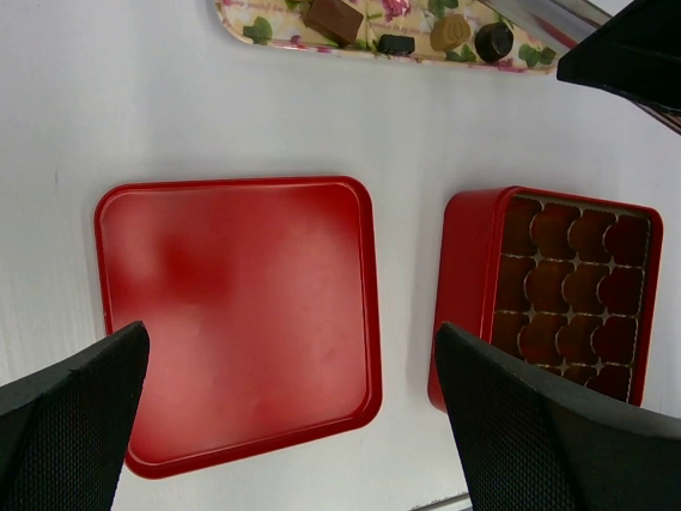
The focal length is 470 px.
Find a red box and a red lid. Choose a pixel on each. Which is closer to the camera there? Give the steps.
Red box: at (548, 273), depth: about 36.0 cm
Red lid: at (245, 275), depth: about 31.5 cm
Depths: 31.5 < 36.0
Answer: red lid
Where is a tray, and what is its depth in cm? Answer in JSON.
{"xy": [397, 12], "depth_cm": 33.8}
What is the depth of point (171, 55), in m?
0.29
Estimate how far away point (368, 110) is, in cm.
34.0
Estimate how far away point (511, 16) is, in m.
0.28
